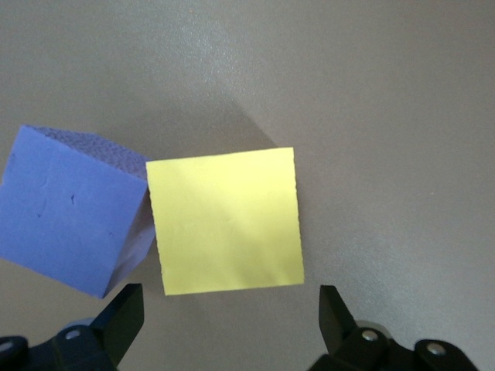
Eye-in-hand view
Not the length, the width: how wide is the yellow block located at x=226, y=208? Around 61 millimeters, I'd say.
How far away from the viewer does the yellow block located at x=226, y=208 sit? About 128 millimeters from the camera.
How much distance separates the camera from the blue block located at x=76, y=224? 131 millimeters, roughly.
